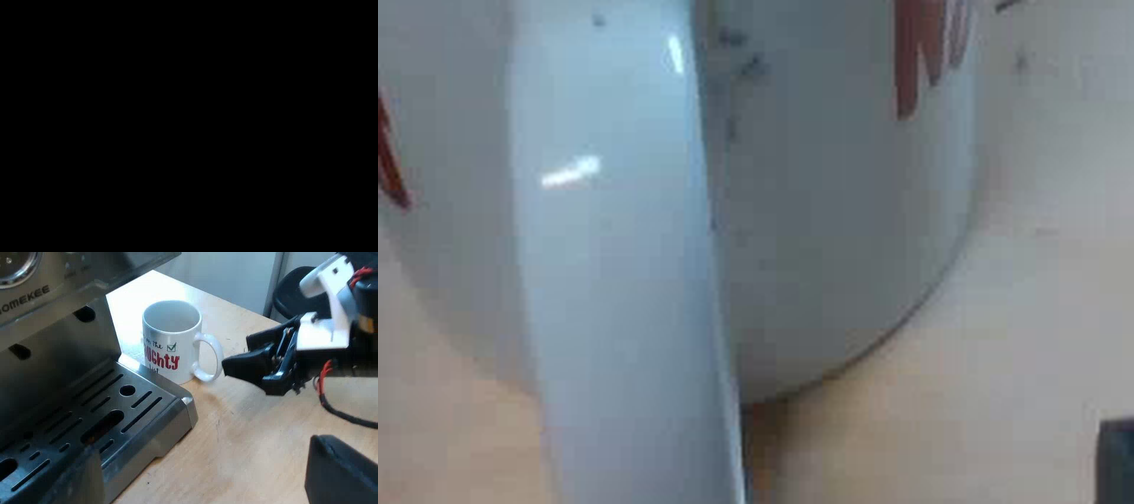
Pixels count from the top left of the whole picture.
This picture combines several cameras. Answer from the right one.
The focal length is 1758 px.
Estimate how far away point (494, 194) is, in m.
0.194
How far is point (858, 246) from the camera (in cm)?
20.7
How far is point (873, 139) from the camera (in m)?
0.195
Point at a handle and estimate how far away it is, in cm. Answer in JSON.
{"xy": [636, 301], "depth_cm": 14.8}
